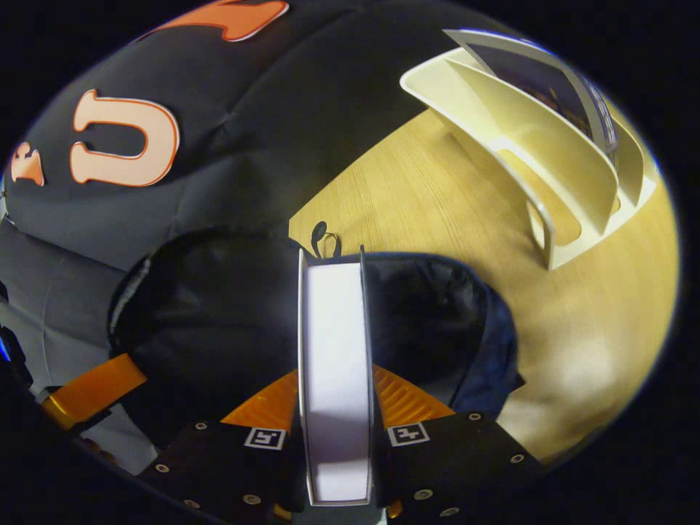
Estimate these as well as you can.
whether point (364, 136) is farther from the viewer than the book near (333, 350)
yes
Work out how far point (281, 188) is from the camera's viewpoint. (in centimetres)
The camera is 50.4cm from point (281, 188).
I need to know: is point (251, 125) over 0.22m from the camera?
yes
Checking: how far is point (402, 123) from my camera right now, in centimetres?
Maybe 46.1cm.
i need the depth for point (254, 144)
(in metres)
Somewhere near 0.362m.
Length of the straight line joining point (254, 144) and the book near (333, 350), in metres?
I get 0.431m.
